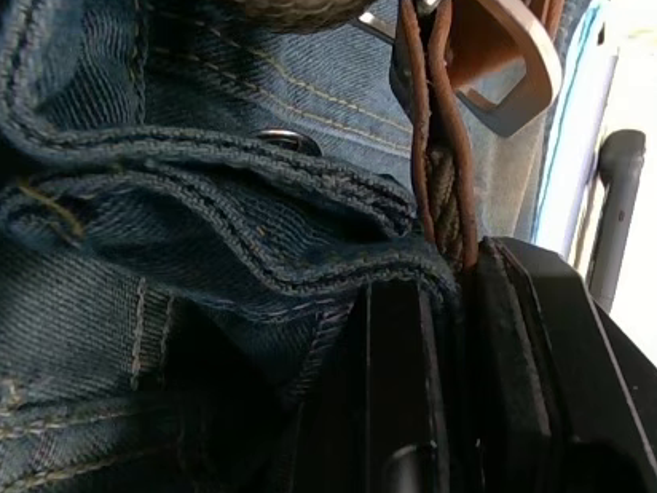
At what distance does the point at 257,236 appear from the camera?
75mm

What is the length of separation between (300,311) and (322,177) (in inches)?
0.66

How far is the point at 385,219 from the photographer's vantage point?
0.083 meters

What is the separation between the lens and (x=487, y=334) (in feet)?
0.223

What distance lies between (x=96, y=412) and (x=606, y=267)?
559 mm

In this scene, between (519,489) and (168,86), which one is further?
(168,86)

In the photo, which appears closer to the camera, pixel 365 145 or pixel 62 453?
pixel 62 453

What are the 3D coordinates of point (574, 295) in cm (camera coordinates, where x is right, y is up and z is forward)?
(2.8, -0.6, 7.0)

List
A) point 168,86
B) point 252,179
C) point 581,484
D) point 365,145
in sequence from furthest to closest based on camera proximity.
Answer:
point 365,145
point 168,86
point 252,179
point 581,484

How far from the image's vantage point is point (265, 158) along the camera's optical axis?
0.246ft

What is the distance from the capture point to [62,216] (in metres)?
0.072

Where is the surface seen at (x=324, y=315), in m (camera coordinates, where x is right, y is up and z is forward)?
(0.000, -0.009, 0.079)

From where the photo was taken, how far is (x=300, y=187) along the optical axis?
3.08 inches

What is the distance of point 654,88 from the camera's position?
27.58 inches

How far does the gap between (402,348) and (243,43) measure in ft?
0.225

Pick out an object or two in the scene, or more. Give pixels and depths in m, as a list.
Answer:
- buckle [455,13]: 0.091 m

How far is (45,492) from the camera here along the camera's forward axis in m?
0.080

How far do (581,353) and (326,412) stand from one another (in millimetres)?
27
